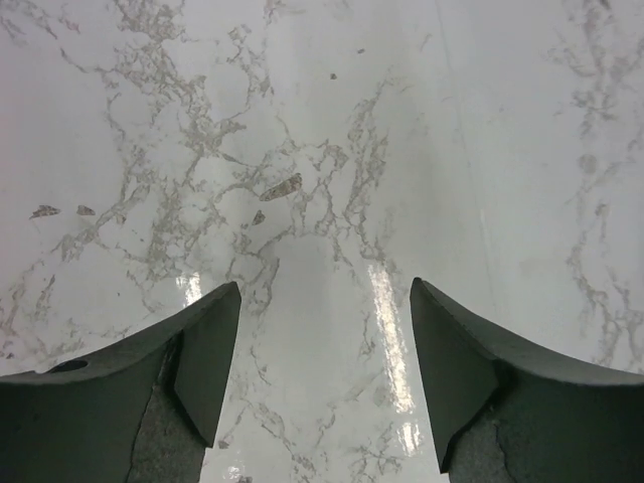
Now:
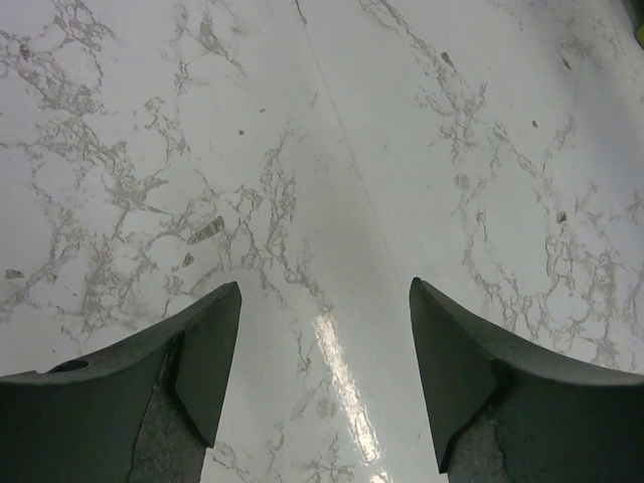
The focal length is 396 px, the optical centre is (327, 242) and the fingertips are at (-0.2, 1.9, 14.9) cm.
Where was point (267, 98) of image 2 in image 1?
[368, 36]
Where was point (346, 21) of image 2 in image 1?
out of view
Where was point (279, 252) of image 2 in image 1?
[358, 221]
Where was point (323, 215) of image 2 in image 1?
[414, 185]
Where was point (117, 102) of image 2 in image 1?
[199, 27]
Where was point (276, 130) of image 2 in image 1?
[373, 77]
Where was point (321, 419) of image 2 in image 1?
[377, 406]
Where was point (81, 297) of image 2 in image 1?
[147, 243]
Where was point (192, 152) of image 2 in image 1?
[276, 95]
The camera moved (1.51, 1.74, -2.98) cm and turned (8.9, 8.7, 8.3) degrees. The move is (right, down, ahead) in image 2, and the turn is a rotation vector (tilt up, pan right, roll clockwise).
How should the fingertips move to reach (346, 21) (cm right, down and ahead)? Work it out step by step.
Same point in image 1: out of view, so can't triangulate
Depth ≈ 30.4 cm
Right of the camera ≈ 1.5 cm
Down from the camera ≈ -17.2 cm
From the fingertips = (right, down, depth) − fingertips = (1.5, -17.2, 30.4) − (-0.2, 1.9, 14.9) = (1.7, -19.1, 15.5) cm
Is that point where the fingertips would close? no
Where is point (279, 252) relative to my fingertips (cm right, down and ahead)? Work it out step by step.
Same point in image 1: (358, 221)
Lens distortion: small
Corrected for the turn = (358, 221) rotated by (-8.9, -8.7, -8.3) degrees = (299, 283)
Shift in y = 283 − 252 = 31 px
Pixels from centre = 283 − 242 = 41 px
Depth = (focal length × move down − pixels from centre × move ahead) ÷ shift = (396 × 1.74 − 41 × (-2.98)) ÷ 31 = (689.04 − (-122.18)) ÷ 31 = 811.22 ÷ 31 = 26.2 cm
Right of the camera = (x − centre x) × depth ÷ focal length = (279 − 327) × 26.2 ÷ 396 = -3.2 cm
Down from the camera = (y − centre y) × depth ÷ focal length = (252 − 242) × 26.2 ÷ 396 = 0.7 cm
From the fingertips = (right, down, depth) − fingertips = (-3.2, 0.7, 26.2) − (-0.2, 1.9, 14.9) = (-3.0, -1.2, 11.3) cm
Is that point where the fingertips would close? no
